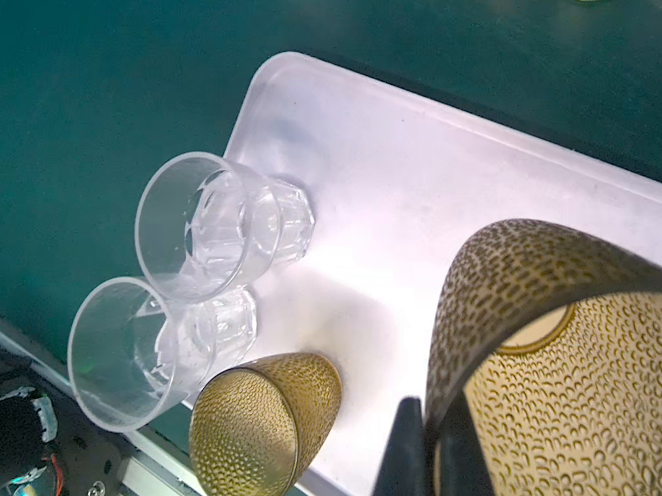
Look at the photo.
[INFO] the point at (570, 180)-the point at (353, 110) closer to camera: the point at (570, 180)
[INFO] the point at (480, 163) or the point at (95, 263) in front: the point at (480, 163)
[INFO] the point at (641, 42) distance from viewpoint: 0.240 m
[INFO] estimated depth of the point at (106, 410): 0.320 m
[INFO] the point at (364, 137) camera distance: 0.328 m
